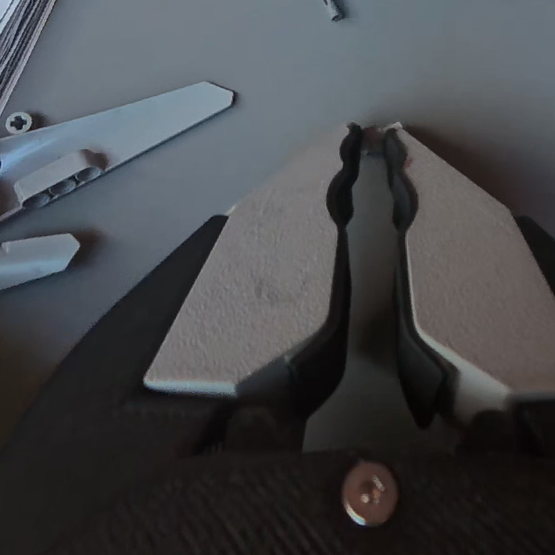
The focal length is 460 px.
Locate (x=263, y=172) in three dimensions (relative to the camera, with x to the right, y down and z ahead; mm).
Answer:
(-4, -36, 153)

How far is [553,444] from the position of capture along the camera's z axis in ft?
0.190

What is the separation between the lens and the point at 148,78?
15.7cm

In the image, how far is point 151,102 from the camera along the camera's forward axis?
0.508ft

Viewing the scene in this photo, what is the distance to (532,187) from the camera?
145 millimetres

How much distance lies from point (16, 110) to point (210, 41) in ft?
0.212

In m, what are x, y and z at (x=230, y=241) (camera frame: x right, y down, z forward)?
(-0.008, -0.008, 0.094)

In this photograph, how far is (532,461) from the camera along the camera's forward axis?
2.13 inches

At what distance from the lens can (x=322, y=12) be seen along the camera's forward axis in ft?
0.501

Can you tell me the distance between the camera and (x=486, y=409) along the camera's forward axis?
6.6 cm

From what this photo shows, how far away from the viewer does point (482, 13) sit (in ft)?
0.484

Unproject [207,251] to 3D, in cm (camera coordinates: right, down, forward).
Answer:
(-1.2, -0.6, 9.2)

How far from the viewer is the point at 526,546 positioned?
1.93 inches
